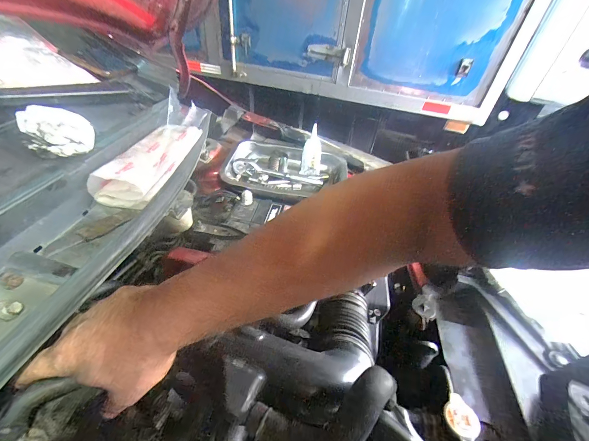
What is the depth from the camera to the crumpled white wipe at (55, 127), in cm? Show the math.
Edges: (15, 120), (95, 140)
Real size across the line of sight ≈ 9.7 cm
Size in pixels = √((95 − 15)² + (140 − 120)²) = 82 px
Focal length ≈ 280 px
Depth = focal length × real size ÷ size in pixels = 280 × 9.7 ÷ 82 = 33.1 cm
